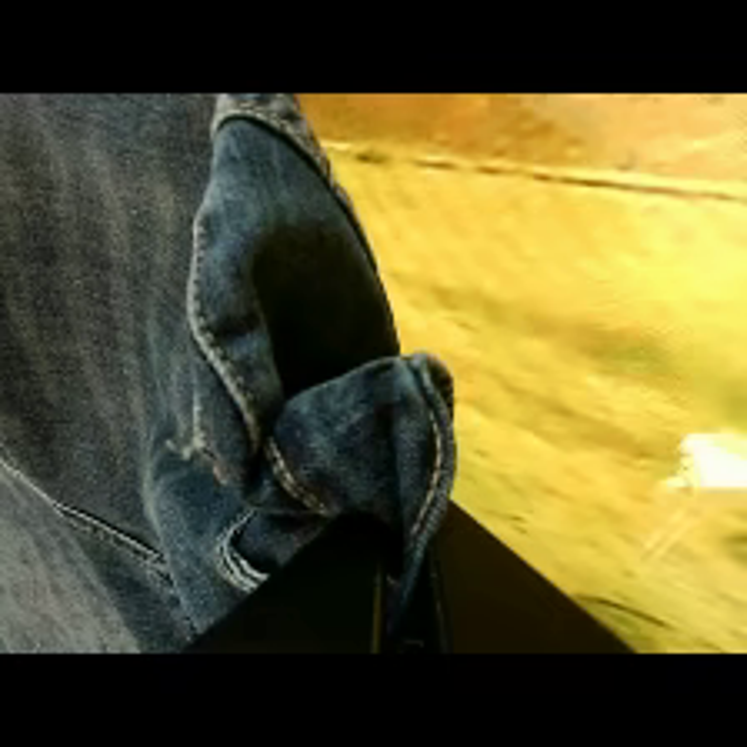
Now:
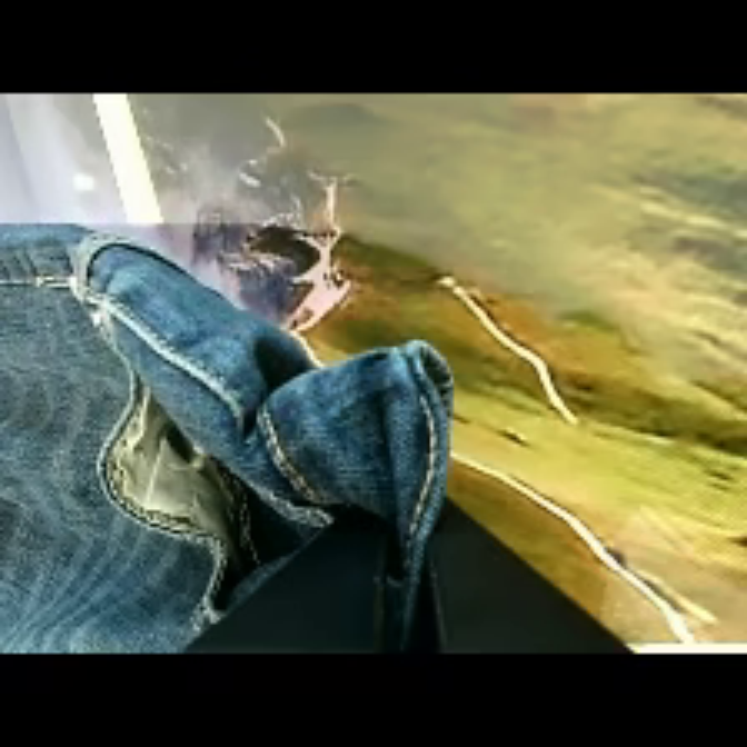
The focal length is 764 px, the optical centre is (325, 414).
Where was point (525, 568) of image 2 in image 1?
on the gripper
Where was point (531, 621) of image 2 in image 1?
on the gripper
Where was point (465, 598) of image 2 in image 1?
on the gripper
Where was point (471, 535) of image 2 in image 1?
on the gripper
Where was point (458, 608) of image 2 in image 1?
on the gripper
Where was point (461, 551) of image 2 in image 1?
on the gripper
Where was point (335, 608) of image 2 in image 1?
on the gripper
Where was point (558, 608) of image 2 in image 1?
on the gripper
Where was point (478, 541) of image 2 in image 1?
on the gripper
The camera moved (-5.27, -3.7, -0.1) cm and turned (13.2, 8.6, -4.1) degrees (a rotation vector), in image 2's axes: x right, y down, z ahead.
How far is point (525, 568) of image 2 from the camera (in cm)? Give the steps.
Same point in image 1: it moves with the camera, so can't triangulate
Depth ~ 12.0 cm
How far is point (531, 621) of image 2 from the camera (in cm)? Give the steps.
Same point in image 1: it moves with the camera, so can't triangulate
Depth ~ 10.3 cm
